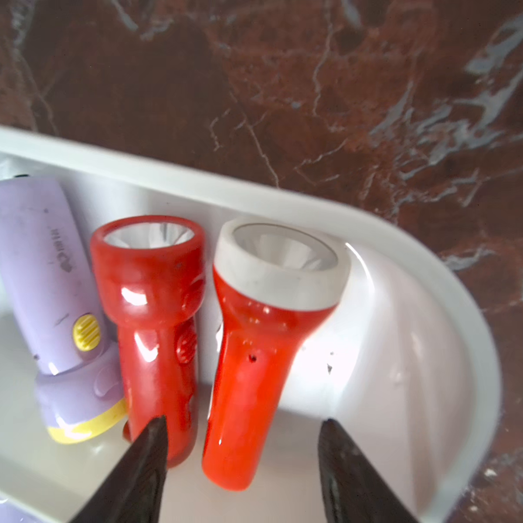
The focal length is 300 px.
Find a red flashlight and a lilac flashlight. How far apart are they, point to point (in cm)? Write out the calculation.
Red flashlight: at (147, 251), depth ≈ 10.9 cm
Lilac flashlight: at (22, 208), depth ≈ 13.2 cm
Difference across the image ≈ 6.6 cm
Depth difference = 13.2 - 10.9 = 2.3 cm
Distance = √(difference across the image² + depth difference²) = √(6.6² + 2.3²) = 7.0 cm
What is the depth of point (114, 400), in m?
0.15
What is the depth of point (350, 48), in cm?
10.6
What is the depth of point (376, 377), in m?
0.14
